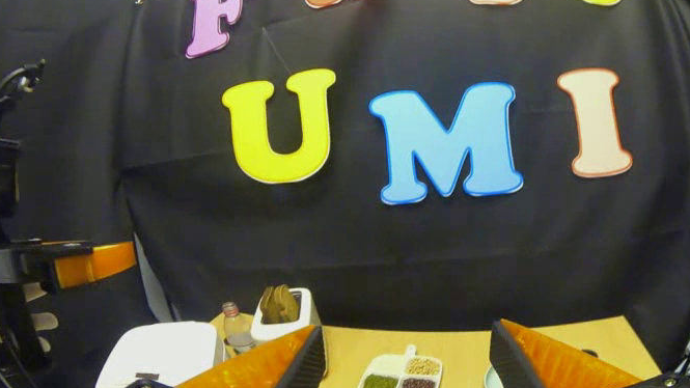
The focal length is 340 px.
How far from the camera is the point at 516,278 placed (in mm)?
717

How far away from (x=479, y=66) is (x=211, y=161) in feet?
2.51

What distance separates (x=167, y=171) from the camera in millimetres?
949

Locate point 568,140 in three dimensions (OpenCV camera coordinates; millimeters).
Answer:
(511, -143, 641)

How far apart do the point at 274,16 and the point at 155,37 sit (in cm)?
46.8

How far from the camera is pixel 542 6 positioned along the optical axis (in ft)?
2.01

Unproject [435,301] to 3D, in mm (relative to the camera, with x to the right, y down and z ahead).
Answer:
(222, 313, 790)

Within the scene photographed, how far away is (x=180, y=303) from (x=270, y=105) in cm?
79.4

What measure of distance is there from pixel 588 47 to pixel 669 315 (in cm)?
86.5

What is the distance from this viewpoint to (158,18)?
0.88m

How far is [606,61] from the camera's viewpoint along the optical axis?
1.893 feet

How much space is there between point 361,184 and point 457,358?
1.662ft

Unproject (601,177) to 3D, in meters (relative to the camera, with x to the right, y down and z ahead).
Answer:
(0.601, -0.043, 0.622)

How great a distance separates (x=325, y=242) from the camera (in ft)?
2.81

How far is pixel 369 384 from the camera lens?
0.56m

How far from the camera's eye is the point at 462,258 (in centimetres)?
75.6

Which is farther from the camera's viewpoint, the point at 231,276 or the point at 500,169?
the point at 231,276

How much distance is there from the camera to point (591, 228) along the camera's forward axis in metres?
0.64

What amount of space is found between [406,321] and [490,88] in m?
0.70

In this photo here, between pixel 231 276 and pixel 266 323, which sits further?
pixel 231 276
